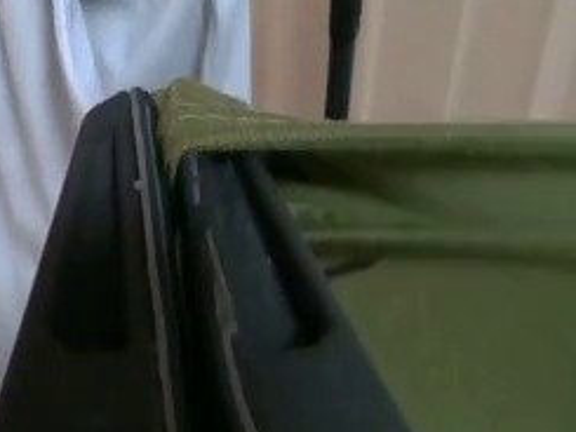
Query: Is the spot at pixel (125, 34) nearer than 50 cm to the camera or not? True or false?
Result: true
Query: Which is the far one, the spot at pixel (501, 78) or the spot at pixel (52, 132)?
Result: the spot at pixel (501, 78)
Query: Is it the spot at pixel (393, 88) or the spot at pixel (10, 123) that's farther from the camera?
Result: the spot at pixel (393, 88)
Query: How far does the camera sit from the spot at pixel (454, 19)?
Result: 109.0 cm
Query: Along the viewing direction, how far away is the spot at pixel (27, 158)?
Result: 41.3 cm
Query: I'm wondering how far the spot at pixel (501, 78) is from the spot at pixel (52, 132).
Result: 96.6 cm
